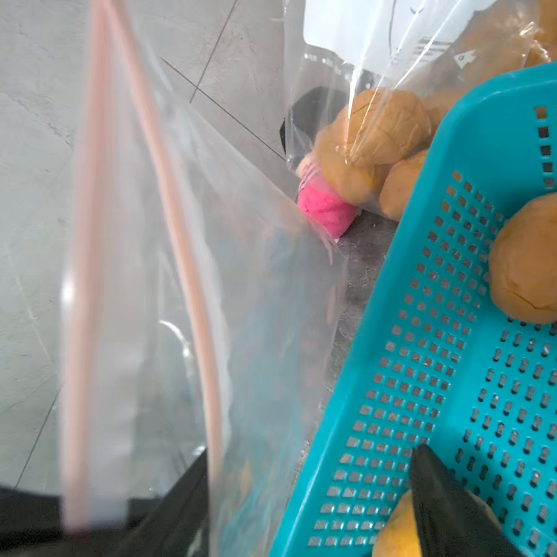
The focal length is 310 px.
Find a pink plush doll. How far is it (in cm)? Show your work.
Location: (324, 209)
Edge pixels: (301, 179), (348, 229)
Size in pixels = √((348 − 301)² + (229 − 179)²) = 69 px
Actual size ≈ 7.9 cm
Depth = focal length × actual size ÷ size in pixels = 310 × 7.9 ÷ 69 = 35.5 cm
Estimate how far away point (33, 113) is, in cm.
35.4
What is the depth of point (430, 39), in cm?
19.6
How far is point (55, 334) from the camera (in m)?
0.426
